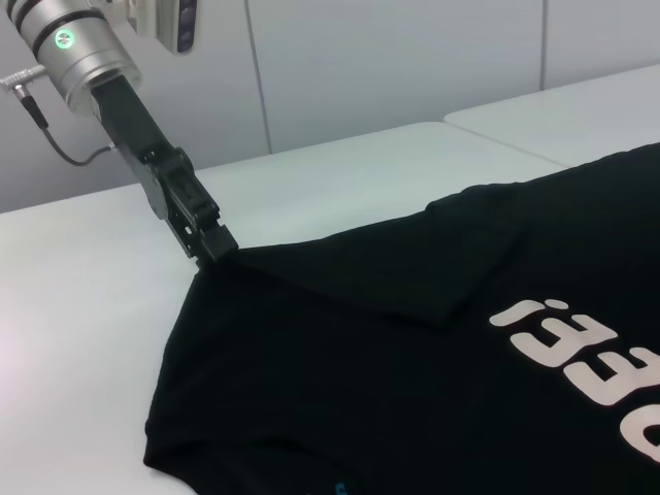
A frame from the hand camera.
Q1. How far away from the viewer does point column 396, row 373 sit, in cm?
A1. 34.3

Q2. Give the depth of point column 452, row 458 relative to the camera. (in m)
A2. 0.286

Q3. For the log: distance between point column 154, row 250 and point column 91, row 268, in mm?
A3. 51

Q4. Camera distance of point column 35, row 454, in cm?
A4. 32.1

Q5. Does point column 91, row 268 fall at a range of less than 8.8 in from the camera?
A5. no

